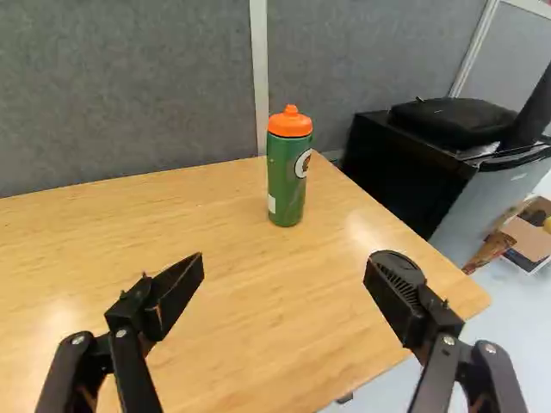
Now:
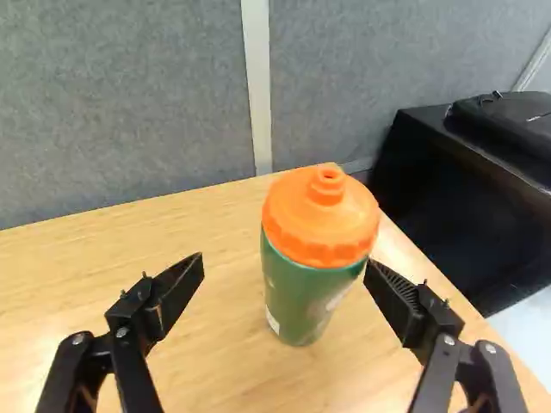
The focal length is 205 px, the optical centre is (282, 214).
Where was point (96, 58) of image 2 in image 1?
[167, 71]
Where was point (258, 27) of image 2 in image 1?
[261, 58]
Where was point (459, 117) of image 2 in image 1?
[396, 115]
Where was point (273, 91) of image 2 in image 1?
[270, 96]
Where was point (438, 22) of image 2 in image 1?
[376, 55]
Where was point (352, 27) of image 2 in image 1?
[319, 59]
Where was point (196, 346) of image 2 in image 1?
[226, 225]
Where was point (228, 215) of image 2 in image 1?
[240, 173]
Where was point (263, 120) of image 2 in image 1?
[263, 116]
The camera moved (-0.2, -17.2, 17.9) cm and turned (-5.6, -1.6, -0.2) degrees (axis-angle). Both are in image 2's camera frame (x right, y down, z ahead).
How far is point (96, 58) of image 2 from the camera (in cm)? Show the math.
In image 1: (167, 71)
Lens distortion: too large to triangulate
Estimated depth: about 27.4 cm
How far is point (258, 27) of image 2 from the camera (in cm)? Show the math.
In image 1: (261, 58)
Lens distortion: small
With the camera's turn undone = (261, 58) rotated by (5.6, 1.6, 0.2) degrees = (266, 24)
Shift in x = 266 - 258 = 8 px, too small to triangulate
Estimated depth: about 32.1 cm
